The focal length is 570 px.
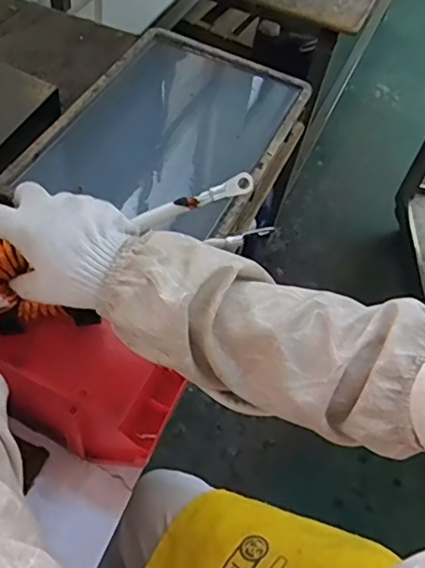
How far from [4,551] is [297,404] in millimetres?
208

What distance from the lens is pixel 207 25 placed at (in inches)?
88.08

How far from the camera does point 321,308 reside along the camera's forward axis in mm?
416

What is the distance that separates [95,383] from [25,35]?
74.7cm

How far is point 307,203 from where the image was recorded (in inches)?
73.30

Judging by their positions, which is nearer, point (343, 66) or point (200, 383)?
point (200, 383)

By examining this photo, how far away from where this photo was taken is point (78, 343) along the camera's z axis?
53.5 cm

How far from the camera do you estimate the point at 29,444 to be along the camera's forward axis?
1.943ft

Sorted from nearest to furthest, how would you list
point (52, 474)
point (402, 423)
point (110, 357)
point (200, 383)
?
point (402, 423) → point (200, 383) → point (110, 357) → point (52, 474)

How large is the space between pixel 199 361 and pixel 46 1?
136.5cm

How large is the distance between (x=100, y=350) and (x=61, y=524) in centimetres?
18.6

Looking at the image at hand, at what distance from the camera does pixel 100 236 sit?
421 mm

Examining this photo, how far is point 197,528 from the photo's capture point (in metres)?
0.636

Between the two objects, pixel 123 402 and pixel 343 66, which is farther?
pixel 343 66

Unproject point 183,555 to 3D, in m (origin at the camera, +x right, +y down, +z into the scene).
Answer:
(-0.032, 0.284, 0.627)

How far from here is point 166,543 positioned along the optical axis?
0.637m

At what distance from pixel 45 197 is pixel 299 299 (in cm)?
21.1

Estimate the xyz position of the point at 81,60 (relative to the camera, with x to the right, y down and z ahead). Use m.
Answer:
(-0.235, -0.401, 0.993)

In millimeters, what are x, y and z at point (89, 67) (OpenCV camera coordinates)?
(-219, -385, 989)

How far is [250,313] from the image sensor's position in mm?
410

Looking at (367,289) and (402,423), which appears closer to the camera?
(402,423)

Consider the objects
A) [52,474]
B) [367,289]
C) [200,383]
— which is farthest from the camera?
[367,289]

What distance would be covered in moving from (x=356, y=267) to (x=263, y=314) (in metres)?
1.370
